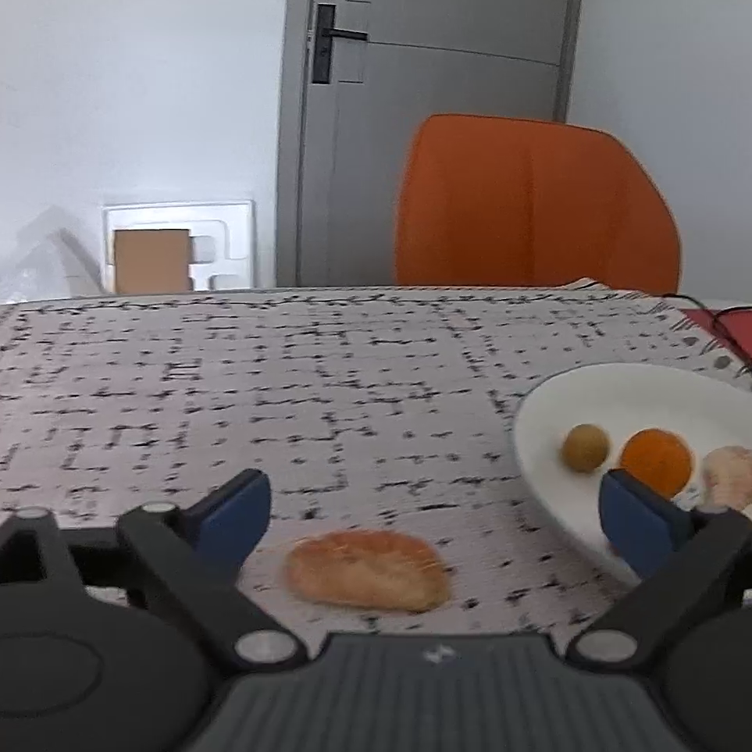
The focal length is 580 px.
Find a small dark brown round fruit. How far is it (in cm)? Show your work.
Position in the image: (584, 450)
Endpoints: (574, 471), (597, 425)
Size in pixels = sqrt((597 - 574)^2 + (471 - 425)^2) = 51 px
Real size: about 2.8 cm
Distance = focal length * real size / size in pixels = 580 * 2.8 / 51 = 31.8 cm
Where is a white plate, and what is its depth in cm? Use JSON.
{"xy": [619, 397], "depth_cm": 36.1}
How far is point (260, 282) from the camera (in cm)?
175.6
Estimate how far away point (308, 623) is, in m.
0.217
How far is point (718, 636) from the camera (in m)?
0.057
